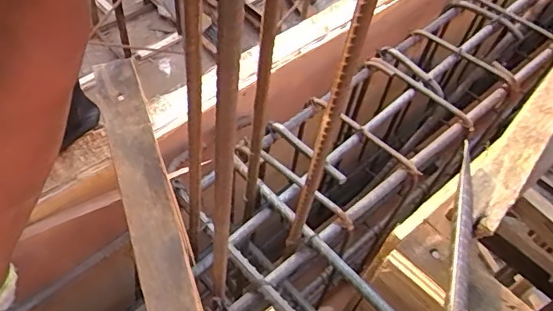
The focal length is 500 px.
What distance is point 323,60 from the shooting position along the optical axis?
0.661 metres

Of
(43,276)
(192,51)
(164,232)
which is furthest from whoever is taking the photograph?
(43,276)

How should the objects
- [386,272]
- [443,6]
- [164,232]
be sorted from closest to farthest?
[164,232] < [386,272] < [443,6]

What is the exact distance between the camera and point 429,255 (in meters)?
0.439

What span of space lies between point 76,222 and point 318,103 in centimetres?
28.5

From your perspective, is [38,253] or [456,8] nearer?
[38,253]

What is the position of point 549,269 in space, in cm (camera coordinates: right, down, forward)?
(55.4, 23.1, 102.8)

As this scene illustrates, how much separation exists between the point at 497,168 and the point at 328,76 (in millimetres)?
256

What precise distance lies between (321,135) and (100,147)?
235 millimetres

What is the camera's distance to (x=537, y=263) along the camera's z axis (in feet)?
3.476

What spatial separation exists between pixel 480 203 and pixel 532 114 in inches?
5.46

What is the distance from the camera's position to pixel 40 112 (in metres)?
0.301

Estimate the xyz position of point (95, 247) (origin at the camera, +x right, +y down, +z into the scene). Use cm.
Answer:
(-19.4, 9.9, 52.4)

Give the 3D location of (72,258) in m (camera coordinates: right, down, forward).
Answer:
(-0.214, 0.108, 0.513)

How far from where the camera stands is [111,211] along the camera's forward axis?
50.6cm

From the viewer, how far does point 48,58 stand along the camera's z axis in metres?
0.280

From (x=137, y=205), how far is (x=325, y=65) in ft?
1.182

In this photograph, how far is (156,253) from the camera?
14.55 inches

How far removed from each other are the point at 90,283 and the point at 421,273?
14.50 inches

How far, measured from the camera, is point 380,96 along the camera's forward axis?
29.42 inches

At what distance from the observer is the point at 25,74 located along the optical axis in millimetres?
282

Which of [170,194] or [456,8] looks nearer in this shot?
[170,194]
